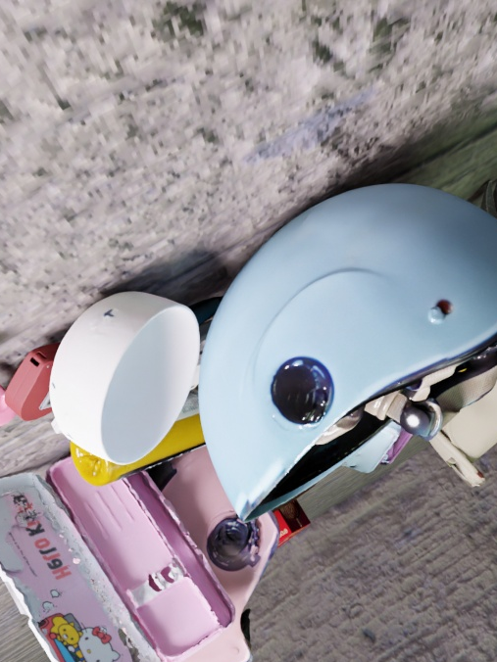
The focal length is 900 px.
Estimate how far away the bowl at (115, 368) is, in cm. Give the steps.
Opposite edges: (124, 291), (124, 465)
Actual span across the line of sight ≈ 10.6 cm
Span in the image = 465 - 291 = 174 px
Depth = focal length * actual span / span in the image = 900 * 10.6 / 174 = 54.8 cm
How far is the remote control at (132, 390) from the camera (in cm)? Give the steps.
Opposite edges: (49, 386), (194, 386)
Actual span across the line of sight ≈ 11.4 cm
Span in the image = 194 - 49 = 145 px
Depth = focal length * actual span / span in the image = 900 * 11.4 / 145 = 70.8 cm
